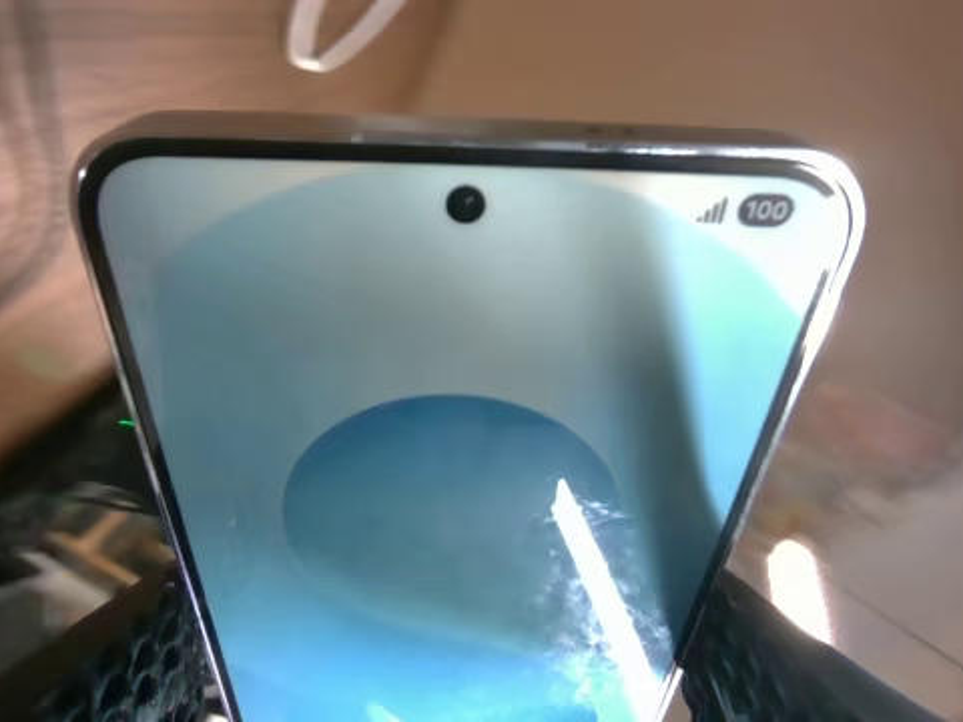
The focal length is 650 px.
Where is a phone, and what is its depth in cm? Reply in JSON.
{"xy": [468, 323], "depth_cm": 6.4}
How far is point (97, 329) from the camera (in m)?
0.421
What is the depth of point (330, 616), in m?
0.085
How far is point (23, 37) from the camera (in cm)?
24.4
